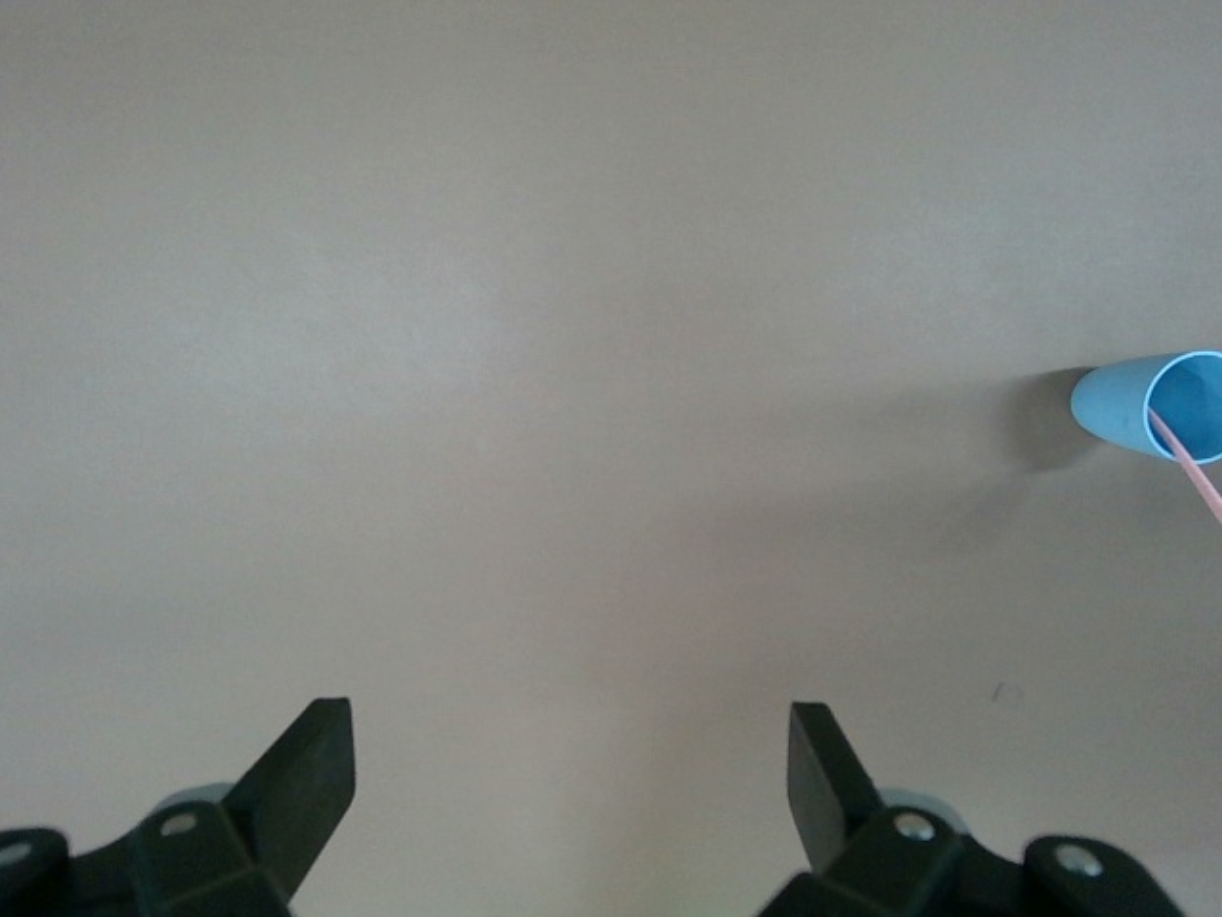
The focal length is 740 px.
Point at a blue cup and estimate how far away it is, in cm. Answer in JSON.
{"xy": [1114, 400], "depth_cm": 53.9}
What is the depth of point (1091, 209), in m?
0.579
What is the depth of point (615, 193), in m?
0.579
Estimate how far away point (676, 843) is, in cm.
65.8
